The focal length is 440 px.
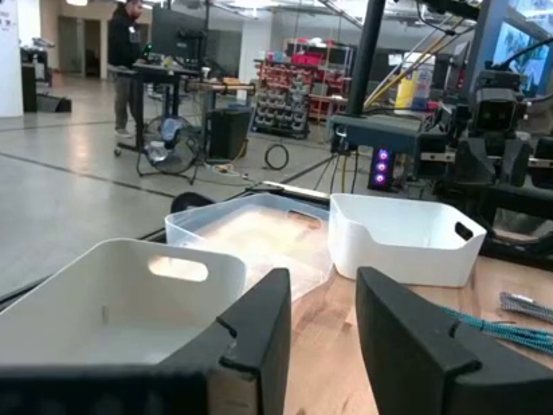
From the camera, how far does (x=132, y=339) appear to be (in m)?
0.357

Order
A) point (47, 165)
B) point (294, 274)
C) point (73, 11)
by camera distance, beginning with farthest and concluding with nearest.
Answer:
1. point (73, 11)
2. point (47, 165)
3. point (294, 274)

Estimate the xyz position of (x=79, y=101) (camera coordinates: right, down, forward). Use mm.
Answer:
(-2234, -1204, 4961)

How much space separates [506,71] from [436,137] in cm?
11.3

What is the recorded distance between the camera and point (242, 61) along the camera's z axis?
4.725m

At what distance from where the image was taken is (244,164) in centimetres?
345.9

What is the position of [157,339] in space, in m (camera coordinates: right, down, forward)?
(-0.098, 0.109, 0.359)

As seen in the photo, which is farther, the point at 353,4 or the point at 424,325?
the point at 353,4

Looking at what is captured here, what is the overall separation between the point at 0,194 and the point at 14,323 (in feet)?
9.625

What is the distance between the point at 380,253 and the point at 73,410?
0.441m

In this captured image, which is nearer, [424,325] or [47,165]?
[424,325]

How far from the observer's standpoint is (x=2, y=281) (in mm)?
1856

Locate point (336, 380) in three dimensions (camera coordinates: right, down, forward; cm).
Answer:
(4.4, 12.8, 32.0)

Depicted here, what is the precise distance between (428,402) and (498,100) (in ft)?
1.701

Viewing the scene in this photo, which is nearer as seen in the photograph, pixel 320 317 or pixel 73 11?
pixel 320 317

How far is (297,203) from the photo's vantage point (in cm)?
61.2

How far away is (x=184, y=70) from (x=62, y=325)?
10.885 feet

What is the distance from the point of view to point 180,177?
3.172m

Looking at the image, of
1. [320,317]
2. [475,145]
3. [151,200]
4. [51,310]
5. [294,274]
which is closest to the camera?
[51,310]

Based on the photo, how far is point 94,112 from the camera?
477.7cm

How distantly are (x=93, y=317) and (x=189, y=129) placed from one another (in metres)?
3.214

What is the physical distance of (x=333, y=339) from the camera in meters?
0.363

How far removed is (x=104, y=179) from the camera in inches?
120.77
